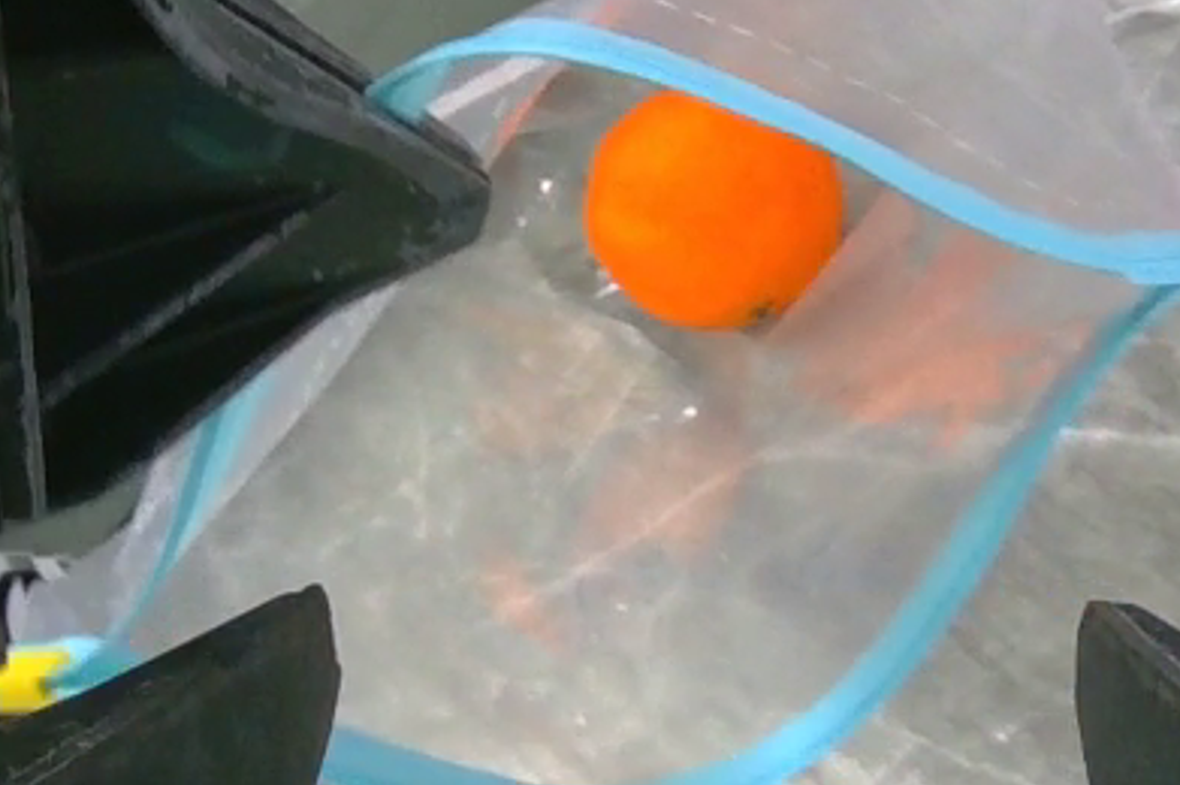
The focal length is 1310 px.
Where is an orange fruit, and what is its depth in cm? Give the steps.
Location: (710, 206)
Opposite edges: (589, 171), (820, 268)
Size in pixels = sqrt((820 - 589)^2 + (268 - 171)^2) = 251 px
Real size: about 7.3 cm
Depth = focal length * real size / size in pixels = 1310 * 7.3 / 251 = 38.1 cm
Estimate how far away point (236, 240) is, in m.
0.157
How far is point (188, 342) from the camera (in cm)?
16.8
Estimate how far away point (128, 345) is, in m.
0.153
